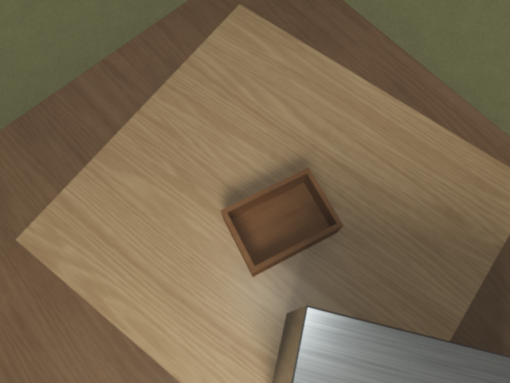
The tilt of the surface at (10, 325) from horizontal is 0°.
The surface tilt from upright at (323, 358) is 90°.
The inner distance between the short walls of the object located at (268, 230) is 7.5 cm.
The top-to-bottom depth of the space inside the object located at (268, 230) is 2.3 cm.
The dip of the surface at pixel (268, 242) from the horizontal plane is 0°.
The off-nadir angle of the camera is 19°.
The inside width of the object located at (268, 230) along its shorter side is 4.9 cm.
